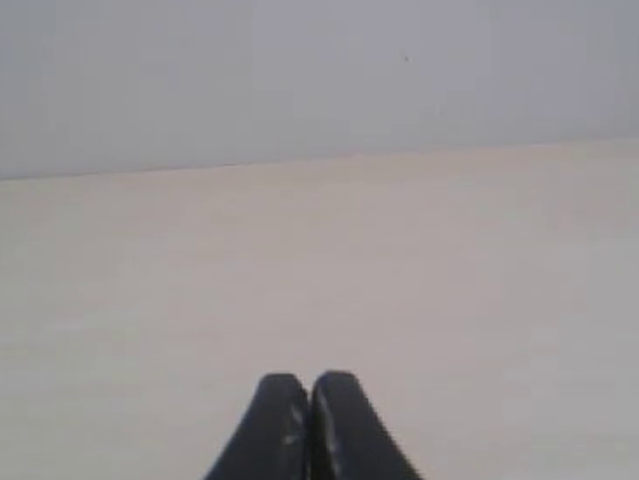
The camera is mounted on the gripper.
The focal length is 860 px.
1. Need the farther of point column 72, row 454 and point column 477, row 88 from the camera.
point column 477, row 88
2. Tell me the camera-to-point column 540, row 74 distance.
66.5 cm
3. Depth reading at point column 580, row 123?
68.9 cm
